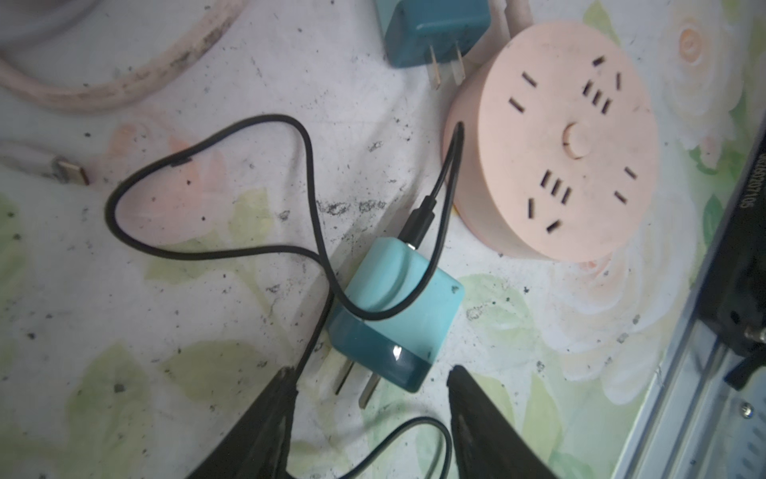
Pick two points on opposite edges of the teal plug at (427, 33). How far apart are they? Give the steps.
Real size ≈ 4.4 cm
Opposite edges: (383, 33), (483, 33)
Size in the image = 483 - 383 = 100 px
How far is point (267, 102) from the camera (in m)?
0.116
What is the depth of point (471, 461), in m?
0.080
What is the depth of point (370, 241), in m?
0.126
